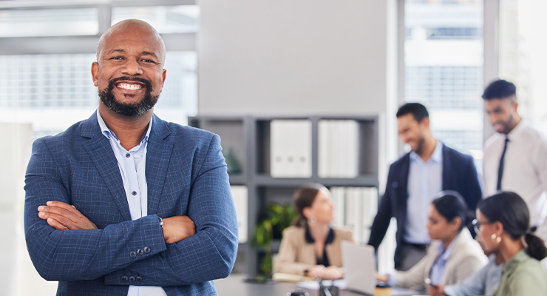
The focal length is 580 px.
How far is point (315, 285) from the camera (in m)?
3.318
